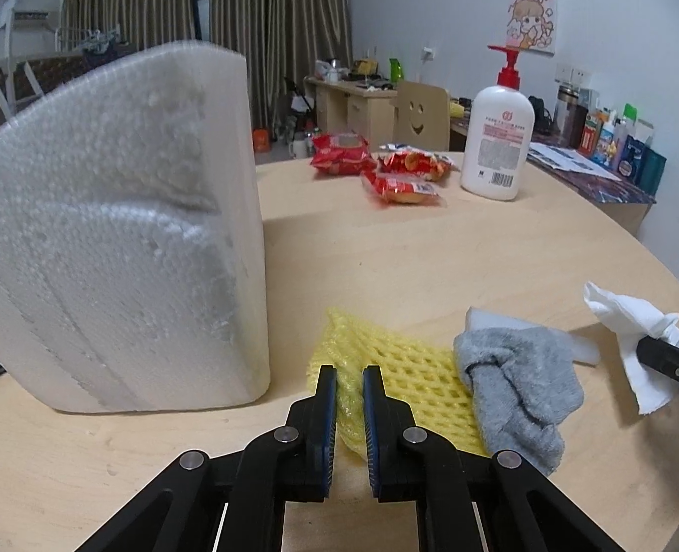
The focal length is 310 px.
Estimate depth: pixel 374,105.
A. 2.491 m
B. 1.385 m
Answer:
B
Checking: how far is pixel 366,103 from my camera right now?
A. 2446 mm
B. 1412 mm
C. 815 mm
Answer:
B
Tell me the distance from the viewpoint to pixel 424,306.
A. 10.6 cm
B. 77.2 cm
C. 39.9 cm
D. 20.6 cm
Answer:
D
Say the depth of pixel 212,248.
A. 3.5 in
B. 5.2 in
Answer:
A
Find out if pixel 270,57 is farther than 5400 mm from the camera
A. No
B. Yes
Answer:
A
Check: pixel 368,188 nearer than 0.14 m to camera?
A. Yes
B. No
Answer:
B
